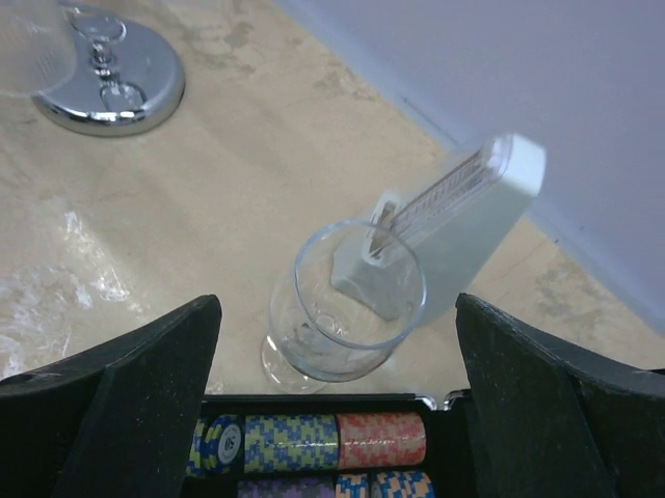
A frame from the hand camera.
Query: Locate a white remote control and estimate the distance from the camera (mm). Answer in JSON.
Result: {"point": null, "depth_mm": null}
Query: The surface at column 224, row 204 is how far from the surface at column 588, row 85 in mm? Answer in JSON.
Result: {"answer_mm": 369}
Query: Find a grey metronome. Give the pixel, then the depth in mm. Answer in JSON.
Result: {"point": [457, 213], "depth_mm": 258}
